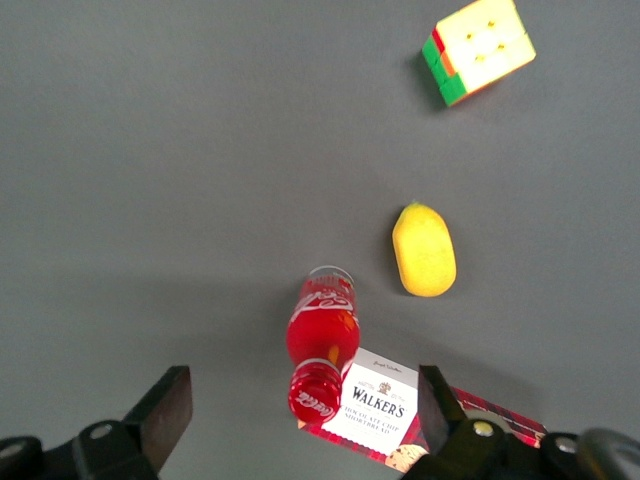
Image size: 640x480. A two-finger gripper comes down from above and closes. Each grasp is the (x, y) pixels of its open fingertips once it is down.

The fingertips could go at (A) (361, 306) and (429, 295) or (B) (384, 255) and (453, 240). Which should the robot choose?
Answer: B

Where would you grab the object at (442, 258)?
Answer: [[382, 255], [455, 239]]

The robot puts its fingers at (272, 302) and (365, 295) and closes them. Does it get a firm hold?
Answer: No

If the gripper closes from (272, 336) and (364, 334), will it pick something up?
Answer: No

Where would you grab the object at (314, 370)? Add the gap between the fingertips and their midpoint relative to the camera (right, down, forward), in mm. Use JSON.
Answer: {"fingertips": [[275, 359], [361, 366]], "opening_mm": 50, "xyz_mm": [-4, 71, 224]}

